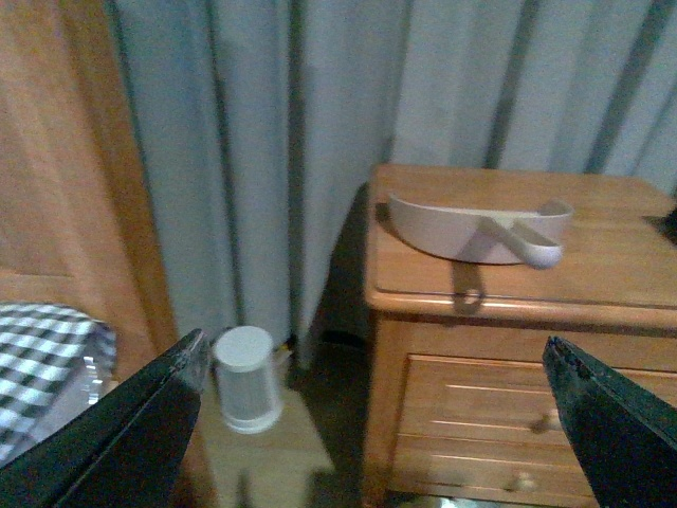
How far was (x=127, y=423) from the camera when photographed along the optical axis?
7.0cm

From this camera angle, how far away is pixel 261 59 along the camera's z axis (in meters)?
0.69

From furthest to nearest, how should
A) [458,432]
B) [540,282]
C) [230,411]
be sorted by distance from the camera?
[230,411] > [458,432] > [540,282]

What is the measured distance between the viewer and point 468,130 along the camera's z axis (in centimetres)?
76.4

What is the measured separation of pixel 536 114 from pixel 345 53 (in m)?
0.34

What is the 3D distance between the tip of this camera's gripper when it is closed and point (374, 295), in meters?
0.34

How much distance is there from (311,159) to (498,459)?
1.824 ft

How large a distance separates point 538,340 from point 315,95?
0.49 m

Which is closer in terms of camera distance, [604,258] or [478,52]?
[604,258]

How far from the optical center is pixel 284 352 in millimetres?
1046

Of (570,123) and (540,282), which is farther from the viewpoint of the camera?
(570,123)

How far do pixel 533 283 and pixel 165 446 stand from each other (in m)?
0.44

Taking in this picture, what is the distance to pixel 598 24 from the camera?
0.66 metres

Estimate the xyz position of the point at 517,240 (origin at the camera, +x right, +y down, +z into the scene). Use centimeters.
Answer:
(15.4, -1.5, 36.0)

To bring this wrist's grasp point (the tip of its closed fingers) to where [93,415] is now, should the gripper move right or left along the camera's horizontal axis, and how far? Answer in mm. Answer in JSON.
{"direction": "left", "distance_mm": 51}

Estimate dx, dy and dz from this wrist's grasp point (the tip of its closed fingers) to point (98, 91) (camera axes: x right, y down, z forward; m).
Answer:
(-0.174, -0.137, 0.187)

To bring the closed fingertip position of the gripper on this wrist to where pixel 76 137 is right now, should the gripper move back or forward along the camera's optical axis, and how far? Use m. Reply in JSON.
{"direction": "forward", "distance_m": 0.180}

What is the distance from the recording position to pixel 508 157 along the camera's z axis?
757 millimetres

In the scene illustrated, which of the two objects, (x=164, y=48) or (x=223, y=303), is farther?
(x=223, y=303)

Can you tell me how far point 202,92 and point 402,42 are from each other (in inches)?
14.24

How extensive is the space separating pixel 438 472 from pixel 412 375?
21.3 centimetres

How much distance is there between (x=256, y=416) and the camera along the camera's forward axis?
0.86m

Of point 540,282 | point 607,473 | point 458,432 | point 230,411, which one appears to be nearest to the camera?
point 607,473

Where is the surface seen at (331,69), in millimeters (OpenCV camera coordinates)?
(-11, -301, 667)

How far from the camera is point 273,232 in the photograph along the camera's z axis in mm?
849

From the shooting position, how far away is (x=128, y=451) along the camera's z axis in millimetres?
71

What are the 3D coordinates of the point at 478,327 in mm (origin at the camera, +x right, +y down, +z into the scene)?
(153, 75, 461)
